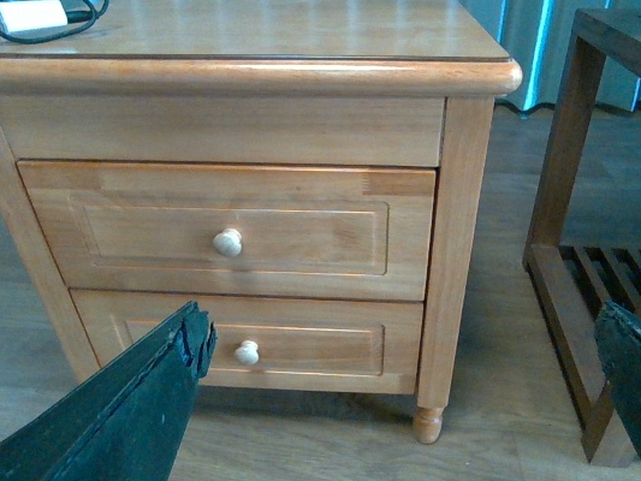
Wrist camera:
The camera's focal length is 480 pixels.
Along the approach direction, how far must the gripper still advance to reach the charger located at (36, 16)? Approximately 33.8 cm
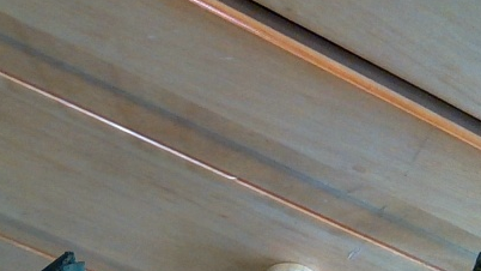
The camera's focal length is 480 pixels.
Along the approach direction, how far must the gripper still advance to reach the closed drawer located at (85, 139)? Approximately 4.1 cm
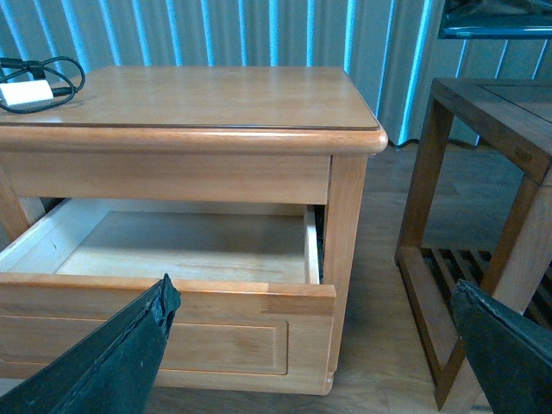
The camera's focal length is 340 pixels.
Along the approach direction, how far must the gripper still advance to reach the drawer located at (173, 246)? Approximately 33.3 cm
